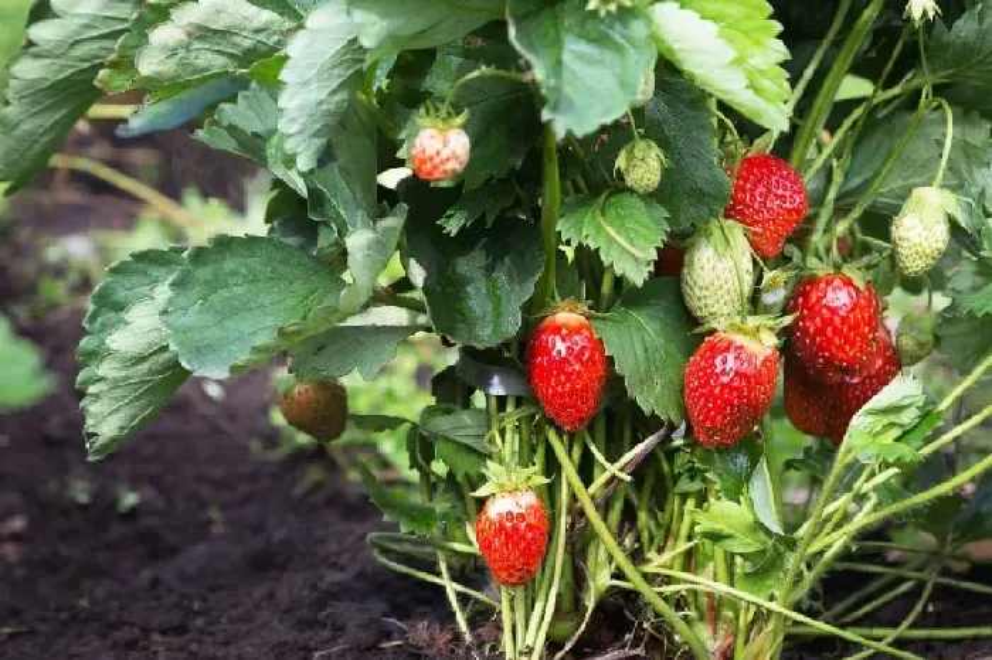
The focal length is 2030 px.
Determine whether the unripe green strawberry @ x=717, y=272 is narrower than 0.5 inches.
No.
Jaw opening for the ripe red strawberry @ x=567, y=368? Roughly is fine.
1 inch.
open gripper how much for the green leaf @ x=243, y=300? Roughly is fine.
2 inches.
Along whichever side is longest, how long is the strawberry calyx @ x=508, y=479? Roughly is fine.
1 inch.
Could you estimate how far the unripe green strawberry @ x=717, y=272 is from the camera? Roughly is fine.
26 inches.
